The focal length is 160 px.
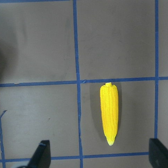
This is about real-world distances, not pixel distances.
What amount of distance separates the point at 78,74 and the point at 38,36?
15.8 cm

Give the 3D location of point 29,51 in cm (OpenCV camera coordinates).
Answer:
(-15.6, -9.6, 47.2)

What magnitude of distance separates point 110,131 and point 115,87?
12.7 cm

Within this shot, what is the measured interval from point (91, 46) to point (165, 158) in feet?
1.299

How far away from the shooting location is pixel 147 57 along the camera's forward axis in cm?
47.8

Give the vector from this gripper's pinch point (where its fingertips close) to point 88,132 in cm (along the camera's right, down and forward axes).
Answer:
(-0.1, 9.3, 34.2)

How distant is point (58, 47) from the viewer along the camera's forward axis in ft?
1.549

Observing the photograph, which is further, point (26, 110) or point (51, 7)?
point (26, 110)

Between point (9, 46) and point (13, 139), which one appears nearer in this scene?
point (9, 46)

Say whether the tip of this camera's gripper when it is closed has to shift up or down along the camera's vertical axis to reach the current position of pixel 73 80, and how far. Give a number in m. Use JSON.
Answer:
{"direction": "up", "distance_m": 0.070}

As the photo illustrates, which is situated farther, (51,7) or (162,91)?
(162,91)

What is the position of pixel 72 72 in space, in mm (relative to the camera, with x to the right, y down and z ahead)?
(-35, -34, 481)

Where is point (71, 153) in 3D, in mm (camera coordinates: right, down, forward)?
(-38, 218, 509)

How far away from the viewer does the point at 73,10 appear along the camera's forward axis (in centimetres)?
46.1

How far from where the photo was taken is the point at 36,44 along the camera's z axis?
0.470m

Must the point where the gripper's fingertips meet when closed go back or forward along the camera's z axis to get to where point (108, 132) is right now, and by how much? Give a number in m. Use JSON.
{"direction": "forward", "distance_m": 0.307}

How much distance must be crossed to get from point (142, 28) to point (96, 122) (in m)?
0.309

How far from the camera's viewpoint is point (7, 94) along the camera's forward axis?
0.486 metres

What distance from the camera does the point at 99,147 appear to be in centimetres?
50.8

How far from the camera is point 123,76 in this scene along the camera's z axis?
1.587 feet

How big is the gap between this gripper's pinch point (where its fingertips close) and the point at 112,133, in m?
0.327

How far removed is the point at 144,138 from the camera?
1.662 feet

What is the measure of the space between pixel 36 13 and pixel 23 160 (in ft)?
1.458

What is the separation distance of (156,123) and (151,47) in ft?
0.765

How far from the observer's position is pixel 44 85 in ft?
1.588
